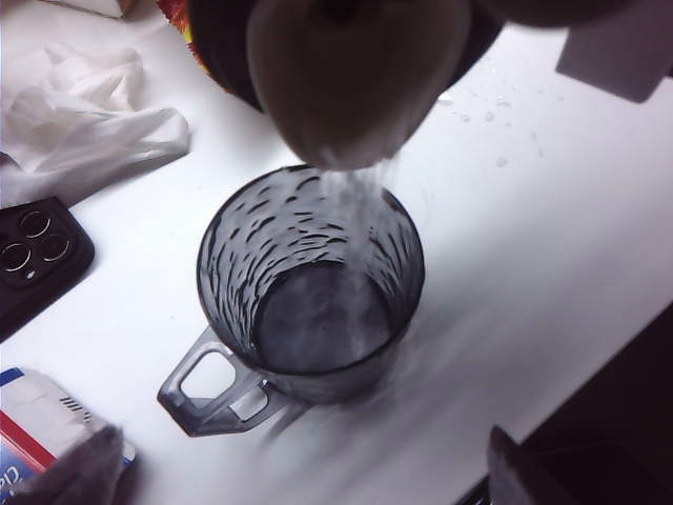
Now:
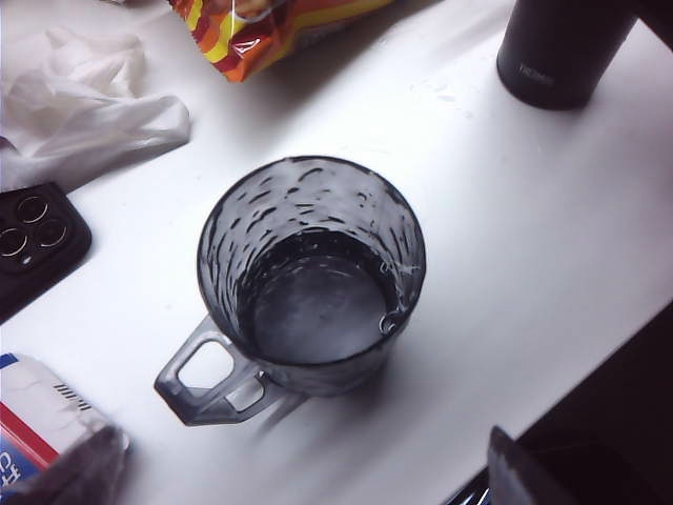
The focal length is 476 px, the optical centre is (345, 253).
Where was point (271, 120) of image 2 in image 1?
[271, 128]
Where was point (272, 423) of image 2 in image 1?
[277, 431]
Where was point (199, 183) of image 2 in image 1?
[199, 194]
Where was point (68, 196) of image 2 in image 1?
[70, 210]
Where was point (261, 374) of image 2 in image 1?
[264, 382]
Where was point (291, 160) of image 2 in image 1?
[288, 169]
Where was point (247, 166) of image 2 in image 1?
[247, 175]
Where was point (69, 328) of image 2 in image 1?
[74, 341]
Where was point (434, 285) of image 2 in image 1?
[436, 289]
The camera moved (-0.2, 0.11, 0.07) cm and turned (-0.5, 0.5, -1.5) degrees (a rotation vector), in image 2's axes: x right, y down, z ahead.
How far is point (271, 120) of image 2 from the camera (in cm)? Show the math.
In image 1: (271, 128)
Lens distortion: small
Without the rotation = (271, 128) rotated by (0.5, -0.5, 1.5) degrees = (270, 121)
Parallax in x = 270 - 271 = -1 px, too small to triangulate
Depth by eye ≈ 29.8 cm
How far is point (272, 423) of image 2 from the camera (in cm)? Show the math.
In image 1: (277, 431)
Lens distortion: small
Without the rotation = (277, 431) rotated by (0.5, -0.5, 1.5) degrees = (268, 425)
Parallax in x = 268 - 272 = -4 px, too small to triangulate
Depth by eye ≈ 22.9 cm
